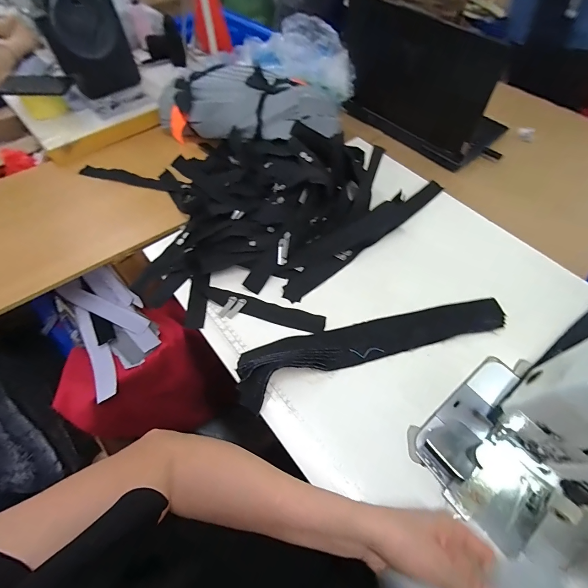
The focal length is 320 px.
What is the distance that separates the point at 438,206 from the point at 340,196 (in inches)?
8.58

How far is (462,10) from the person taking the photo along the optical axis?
1628 mm

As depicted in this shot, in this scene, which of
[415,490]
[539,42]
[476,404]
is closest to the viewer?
[415,490]

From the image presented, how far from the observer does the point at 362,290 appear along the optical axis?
0.53 metres

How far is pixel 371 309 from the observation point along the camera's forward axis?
0.51 meters

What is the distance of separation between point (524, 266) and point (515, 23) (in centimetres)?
92.8

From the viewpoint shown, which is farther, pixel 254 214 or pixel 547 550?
pixel 254 214

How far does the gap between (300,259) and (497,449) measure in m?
0.37

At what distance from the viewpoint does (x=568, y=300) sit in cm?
49.7

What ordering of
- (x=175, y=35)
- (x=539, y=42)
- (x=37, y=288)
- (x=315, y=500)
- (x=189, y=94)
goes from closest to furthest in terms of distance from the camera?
1. (x=315, y=500)
2. (x=37, y=288)
3. (x=189, y=94)
4. (x=175, y=35)
5. (x=539, y=42)

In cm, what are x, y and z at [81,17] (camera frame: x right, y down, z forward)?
(-44.0, -57.3, 65.8)

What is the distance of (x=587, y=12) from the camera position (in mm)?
837

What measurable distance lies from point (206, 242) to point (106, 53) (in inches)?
23.58

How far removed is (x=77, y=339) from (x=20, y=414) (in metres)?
0.14

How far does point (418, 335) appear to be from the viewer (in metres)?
0.46

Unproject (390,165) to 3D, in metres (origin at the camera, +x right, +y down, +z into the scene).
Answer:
(0.188, -0.251, 0.620)

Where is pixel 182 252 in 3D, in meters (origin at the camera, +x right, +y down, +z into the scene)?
(-0.190, -0.071, 0.541)

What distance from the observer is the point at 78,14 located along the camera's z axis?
653 mm

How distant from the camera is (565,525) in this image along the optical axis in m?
0.34

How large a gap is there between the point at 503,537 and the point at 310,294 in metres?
0.37

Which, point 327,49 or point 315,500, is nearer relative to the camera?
point 315,500

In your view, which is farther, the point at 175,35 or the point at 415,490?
the point at 175,35

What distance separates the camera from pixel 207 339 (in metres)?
0.47
